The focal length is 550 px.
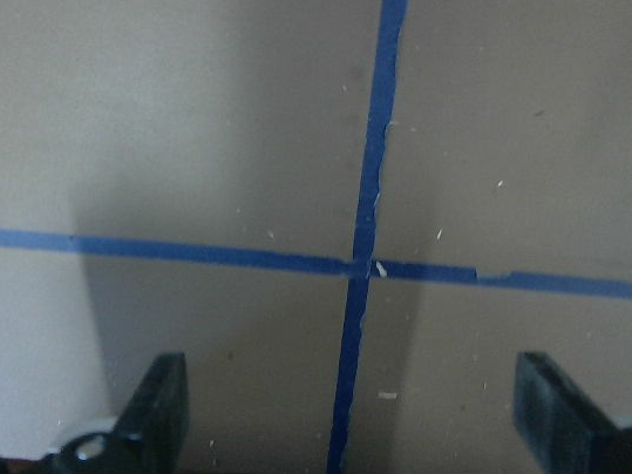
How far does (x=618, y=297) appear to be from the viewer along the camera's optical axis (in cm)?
26.3

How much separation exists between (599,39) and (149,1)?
7.05 inches

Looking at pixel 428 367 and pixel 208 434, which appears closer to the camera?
pixel 428 367

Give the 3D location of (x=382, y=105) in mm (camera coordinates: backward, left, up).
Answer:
(-230, -28, 56)

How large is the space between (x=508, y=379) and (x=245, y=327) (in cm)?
13.9

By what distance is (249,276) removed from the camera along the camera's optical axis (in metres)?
0.269

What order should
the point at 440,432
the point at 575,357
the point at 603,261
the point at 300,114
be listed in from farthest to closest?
the point at 440,432 > the point at 575,357 > the point at 603,261 > the point at 300,114

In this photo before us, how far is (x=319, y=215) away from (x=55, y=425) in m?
0.204

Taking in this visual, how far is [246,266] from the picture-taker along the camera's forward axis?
26.7 centimetres

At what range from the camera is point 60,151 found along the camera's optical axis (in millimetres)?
246

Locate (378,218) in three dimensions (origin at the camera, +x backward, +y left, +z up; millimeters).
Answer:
(-252, -28, 8)

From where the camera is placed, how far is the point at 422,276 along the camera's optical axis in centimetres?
26.4

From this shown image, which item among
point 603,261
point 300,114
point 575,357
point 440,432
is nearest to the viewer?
point 300,114

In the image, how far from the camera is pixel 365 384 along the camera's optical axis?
0.293 metres

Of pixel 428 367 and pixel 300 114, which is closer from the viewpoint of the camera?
pixel 300 114

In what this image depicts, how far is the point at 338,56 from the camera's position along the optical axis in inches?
8.76

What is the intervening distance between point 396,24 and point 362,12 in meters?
0.014

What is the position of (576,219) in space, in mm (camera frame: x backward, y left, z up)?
(-247, -117, 8)

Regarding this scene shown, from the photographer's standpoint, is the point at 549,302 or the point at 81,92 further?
the point at 549,302

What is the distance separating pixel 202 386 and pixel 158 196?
0.365 feet

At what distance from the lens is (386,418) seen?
0.303 m

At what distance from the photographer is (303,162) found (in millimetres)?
242

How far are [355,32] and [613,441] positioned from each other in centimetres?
17.2
